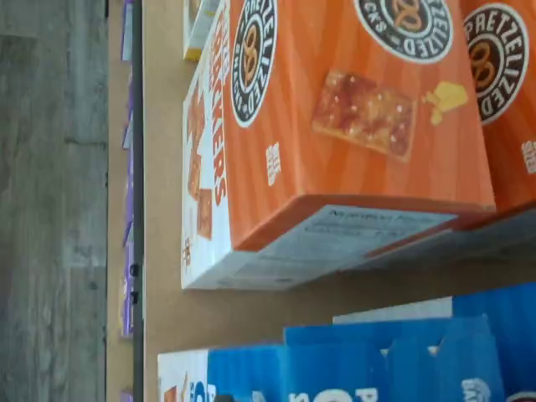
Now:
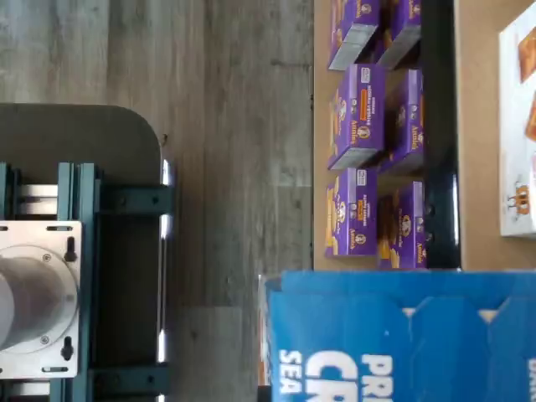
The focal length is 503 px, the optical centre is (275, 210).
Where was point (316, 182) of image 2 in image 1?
[111, 260]
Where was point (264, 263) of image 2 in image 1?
[52, 354]
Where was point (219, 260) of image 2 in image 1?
out of view
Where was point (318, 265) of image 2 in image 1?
[111, 349]
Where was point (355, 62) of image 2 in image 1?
hidden
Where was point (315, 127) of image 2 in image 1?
[109, 204]
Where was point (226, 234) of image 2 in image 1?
[6, 324]
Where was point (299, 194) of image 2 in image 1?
[94, 275]
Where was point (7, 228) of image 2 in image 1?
out of view
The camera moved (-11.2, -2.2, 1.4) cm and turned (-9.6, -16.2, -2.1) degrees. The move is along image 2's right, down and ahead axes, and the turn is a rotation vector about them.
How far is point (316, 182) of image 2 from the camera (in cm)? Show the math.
In image 1: (111, 260)
Lens distortion: small
With the camera's turn undone = (111, 260) rotated by (9.6, 16.2, 2.1) degrees = (259, 171)
Shift in x = 259 − 316 = -57 px
Pixels from centre = 259 − 275 = -16 px
Depth = (focal length × move right − pixels from centre × move ahead) / shift = (503 × (-11.2) − (-16) × 1.4) / (-57) = (-5633.6 − (-22.4)) / (-57) = -5611.2 / (-57) = 98.4 cm
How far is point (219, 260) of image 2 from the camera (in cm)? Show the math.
In image 1: out of view, so can't triangulate
Depth by eye ≈ 102.7 cm
